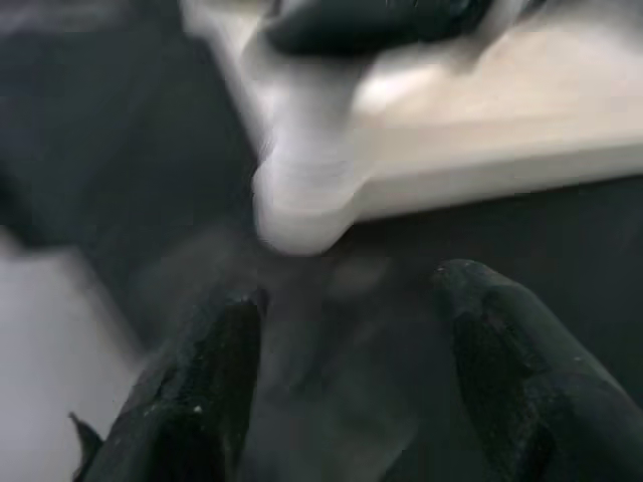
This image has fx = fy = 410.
How much farther into the scene does the point at 345,199 lie than the point at 445,313 (cm)? Leave out the unit.
=> 11.3
Check which of the point at 507,412 and the point at 355,288 is farther from the camera.
=> point at 355,288
What is the true 3D distance from the point at 319,429 to the point at 355,288 (cm)? Leave out the unit.
=> 7.2
